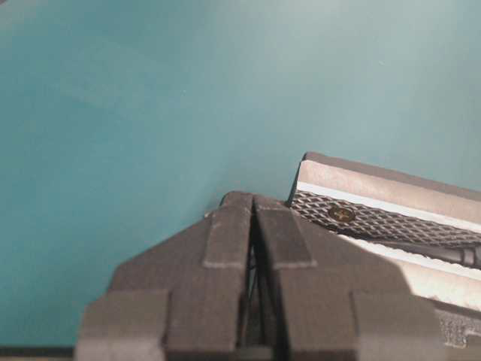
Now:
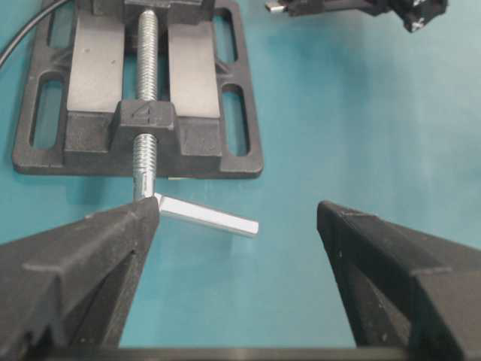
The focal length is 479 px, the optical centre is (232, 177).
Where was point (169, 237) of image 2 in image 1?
out of view
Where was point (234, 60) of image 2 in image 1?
out of view
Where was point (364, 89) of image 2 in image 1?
out of view
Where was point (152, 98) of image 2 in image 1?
out of view
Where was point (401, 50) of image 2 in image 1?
out of view
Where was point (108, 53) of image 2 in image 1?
out of view
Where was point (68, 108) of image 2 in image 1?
out of view
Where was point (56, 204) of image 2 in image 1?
out of view
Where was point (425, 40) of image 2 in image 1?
out of view
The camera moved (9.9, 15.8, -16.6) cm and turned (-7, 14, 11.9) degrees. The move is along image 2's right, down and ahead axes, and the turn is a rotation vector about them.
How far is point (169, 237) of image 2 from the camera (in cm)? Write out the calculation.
Match in image 1: out of view, so can't triangulate
Depth by eye ≈ 29.4 cm
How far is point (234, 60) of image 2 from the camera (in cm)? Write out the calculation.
Match in image 1: out of view, so can't triangulate
Depth by eye ≈ 40.3 cm
